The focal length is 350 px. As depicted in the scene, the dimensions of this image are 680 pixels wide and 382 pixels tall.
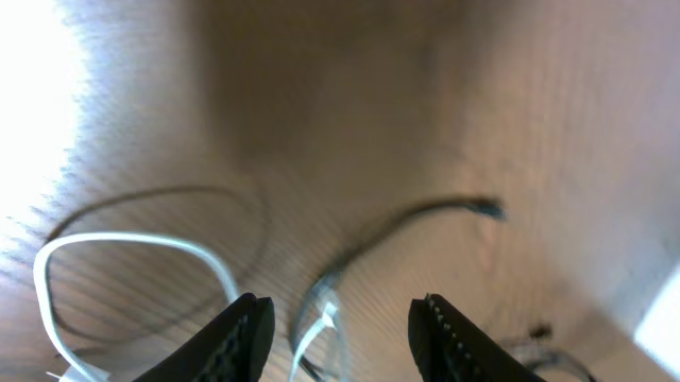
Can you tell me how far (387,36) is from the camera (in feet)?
0.43

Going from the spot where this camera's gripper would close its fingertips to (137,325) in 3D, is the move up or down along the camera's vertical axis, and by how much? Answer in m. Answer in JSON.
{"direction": "down", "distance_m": 0.032}

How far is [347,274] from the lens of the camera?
215mm

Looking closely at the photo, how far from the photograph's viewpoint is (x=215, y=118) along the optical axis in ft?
0.40

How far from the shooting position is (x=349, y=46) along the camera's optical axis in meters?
0.13

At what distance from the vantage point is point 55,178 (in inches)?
4.44

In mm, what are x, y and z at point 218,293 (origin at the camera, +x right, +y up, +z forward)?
(-64, -53, 177)

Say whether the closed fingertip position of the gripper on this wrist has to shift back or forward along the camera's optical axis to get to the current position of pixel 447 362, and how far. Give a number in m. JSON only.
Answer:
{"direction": "back", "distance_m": 0.035}

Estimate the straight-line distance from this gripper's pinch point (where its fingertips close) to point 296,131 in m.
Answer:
0.07

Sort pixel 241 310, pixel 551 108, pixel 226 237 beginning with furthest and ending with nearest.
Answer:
pixel 551 108 → pixel 226 237 → pixel 241 310

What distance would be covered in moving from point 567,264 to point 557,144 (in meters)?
0.22

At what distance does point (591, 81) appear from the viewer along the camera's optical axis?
0.653ft

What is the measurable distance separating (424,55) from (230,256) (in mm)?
126

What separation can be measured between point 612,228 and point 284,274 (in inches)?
14.53

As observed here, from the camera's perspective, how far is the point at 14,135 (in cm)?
10.1

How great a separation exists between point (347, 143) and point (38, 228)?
0.392 ft

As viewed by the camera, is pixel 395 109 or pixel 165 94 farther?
pixel 395 109

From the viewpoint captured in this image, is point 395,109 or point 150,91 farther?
point 395,109

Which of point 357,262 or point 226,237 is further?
point 357,262

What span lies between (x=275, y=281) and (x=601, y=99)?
0.23 metres

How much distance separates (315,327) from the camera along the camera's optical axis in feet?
0.78

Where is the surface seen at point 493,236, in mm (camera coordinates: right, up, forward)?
(116, -34, 264)

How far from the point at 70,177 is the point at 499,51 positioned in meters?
0.18

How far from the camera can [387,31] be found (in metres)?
0.13

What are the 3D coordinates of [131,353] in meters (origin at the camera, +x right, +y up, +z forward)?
(-0.110, -0.085, 0.178)

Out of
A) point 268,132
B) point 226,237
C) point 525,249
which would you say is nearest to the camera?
point 268,132

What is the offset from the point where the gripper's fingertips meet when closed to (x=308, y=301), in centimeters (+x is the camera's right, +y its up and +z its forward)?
(-2.0, -3.5, 12.0)
